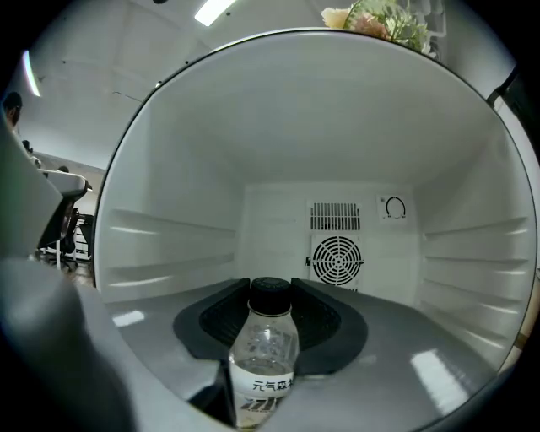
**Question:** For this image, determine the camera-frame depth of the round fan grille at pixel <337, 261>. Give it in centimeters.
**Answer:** Somewhere near 18.3 cm.

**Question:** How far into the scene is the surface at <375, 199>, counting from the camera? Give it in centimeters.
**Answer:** It's about 18.5 cm away.

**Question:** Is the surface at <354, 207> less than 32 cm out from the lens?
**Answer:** yes

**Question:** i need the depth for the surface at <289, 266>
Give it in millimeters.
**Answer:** The camera is 200 mm from the surface at <289, 266>.

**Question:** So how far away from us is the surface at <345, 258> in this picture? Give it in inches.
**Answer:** 7.1 in from the camera.

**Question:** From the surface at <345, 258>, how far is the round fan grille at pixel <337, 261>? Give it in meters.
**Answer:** Close to 0.013 m.

